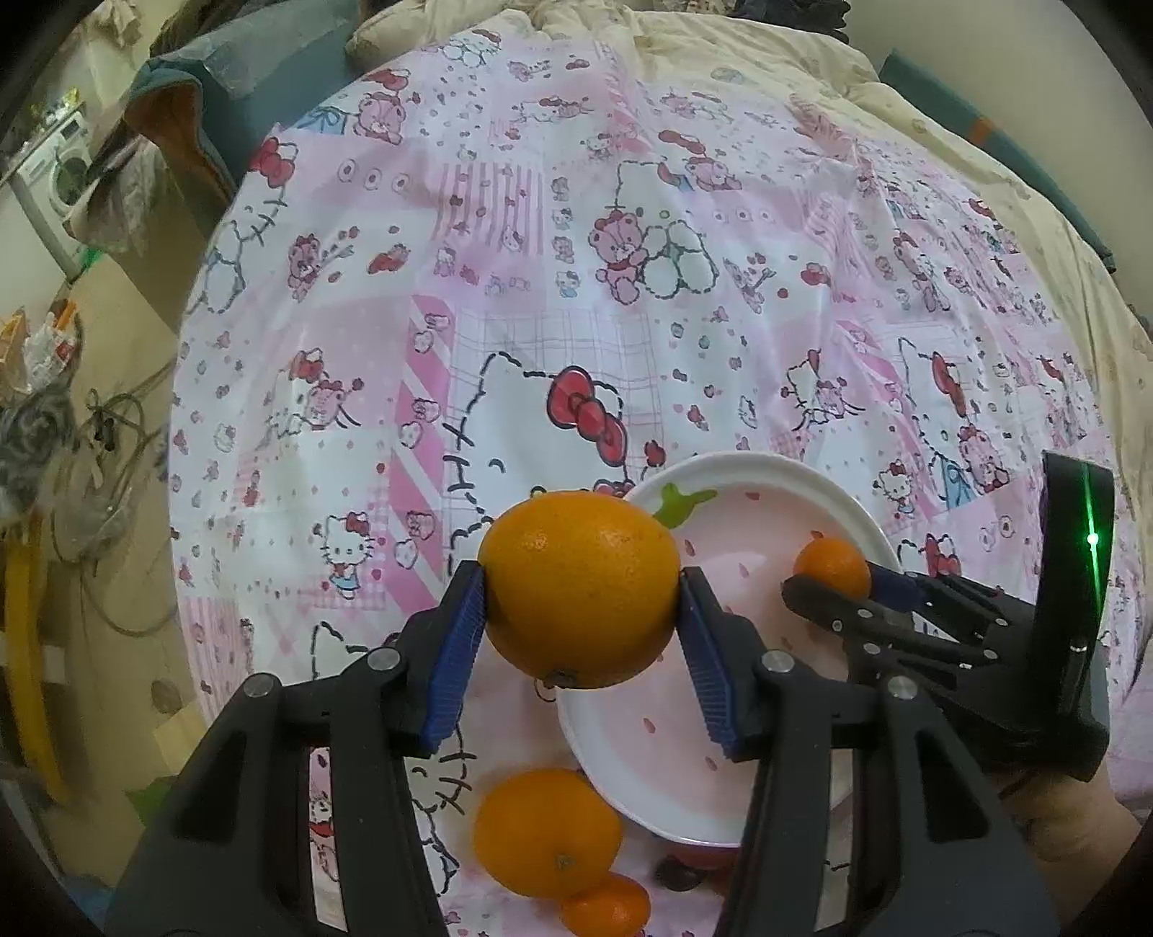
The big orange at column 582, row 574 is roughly 49 mm across.
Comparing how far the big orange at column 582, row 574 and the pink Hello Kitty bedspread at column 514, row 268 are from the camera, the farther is the pink Hello Kitty bedspread.
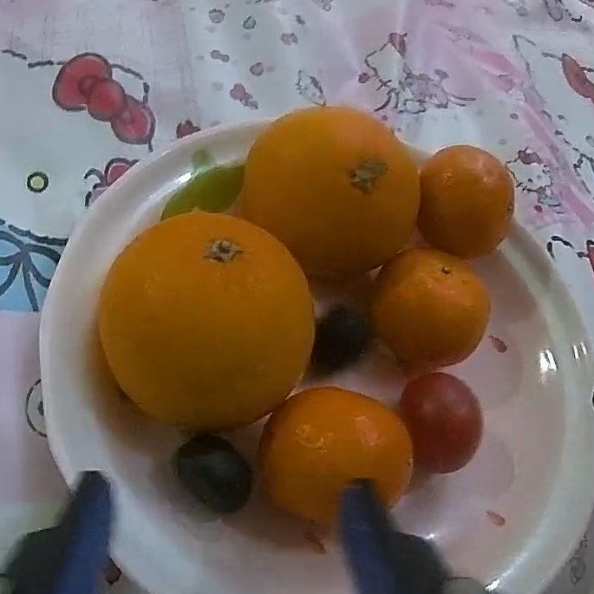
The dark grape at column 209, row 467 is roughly 25 mm across.
